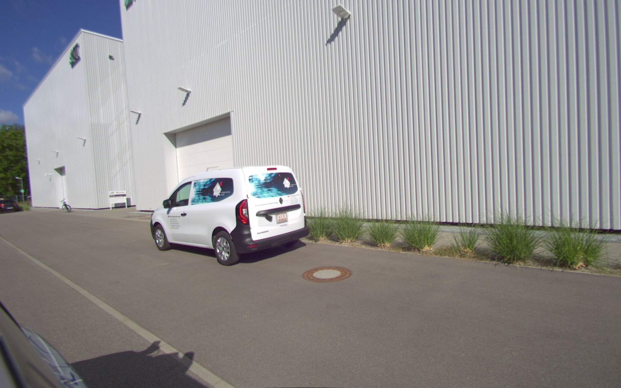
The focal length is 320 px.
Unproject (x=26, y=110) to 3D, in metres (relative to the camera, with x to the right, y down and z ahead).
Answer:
(-39.26, -11.24, 45.41)

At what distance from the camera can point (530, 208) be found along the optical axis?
22.3ft

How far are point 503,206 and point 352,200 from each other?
13.0 ft

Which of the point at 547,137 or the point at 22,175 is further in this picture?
the point at 22,175

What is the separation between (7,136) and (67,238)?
2613 inches

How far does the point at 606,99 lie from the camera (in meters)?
5.88

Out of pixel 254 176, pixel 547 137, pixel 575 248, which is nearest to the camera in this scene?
pixel 575 248

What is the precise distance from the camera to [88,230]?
13439 millimetres

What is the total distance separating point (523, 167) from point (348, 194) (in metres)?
4.50

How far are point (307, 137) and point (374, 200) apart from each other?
317cm

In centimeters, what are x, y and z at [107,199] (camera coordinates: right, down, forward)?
(-1681, 50, 2737)

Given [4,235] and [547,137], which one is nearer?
[547,137]

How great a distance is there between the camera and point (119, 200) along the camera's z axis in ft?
89.7

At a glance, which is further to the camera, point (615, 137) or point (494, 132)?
point (494, 132)

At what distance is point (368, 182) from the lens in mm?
9294

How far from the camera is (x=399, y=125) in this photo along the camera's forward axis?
853cm

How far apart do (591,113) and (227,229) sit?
7.15 meters

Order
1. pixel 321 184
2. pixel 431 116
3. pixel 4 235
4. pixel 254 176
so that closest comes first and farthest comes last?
pixel 254 176
pixel 431 116
pixel 321 184
pixel 4 235

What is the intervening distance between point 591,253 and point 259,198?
4.92 meters

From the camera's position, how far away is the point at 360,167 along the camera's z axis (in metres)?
9.45

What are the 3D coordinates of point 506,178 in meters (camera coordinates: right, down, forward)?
(4.38, -0.31, 7.03)

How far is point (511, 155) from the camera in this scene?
696cm

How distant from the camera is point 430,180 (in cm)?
813
